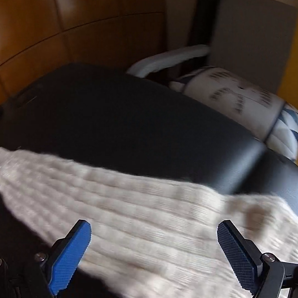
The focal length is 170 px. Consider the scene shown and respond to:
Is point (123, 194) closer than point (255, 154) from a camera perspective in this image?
Yes

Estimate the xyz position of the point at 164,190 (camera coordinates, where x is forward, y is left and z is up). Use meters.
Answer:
(0.164, -0.016, -0.041)

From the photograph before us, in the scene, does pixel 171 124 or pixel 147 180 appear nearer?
pixel 147 180

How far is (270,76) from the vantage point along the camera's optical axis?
53.4 cm

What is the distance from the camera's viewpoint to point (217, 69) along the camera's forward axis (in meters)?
0.563

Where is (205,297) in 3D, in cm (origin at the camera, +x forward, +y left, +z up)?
(9.3, -4.7, -11.9)

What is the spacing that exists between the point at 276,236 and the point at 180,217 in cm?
10.6

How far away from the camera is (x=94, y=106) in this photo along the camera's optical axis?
31.3 cm

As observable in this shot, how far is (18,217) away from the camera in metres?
0.161

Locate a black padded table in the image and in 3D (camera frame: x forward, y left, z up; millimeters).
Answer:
(125, 123), at (271, 37, 42)

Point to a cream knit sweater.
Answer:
[181,228]

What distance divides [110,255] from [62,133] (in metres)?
0.225

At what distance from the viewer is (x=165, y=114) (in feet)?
0.913

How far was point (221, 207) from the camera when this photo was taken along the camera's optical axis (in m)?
0.148

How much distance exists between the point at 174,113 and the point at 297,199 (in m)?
0.233

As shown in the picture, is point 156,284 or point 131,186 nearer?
point 156,284

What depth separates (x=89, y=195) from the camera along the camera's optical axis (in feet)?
0.544

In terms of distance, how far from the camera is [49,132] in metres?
0.281

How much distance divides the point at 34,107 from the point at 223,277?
0.502 metres
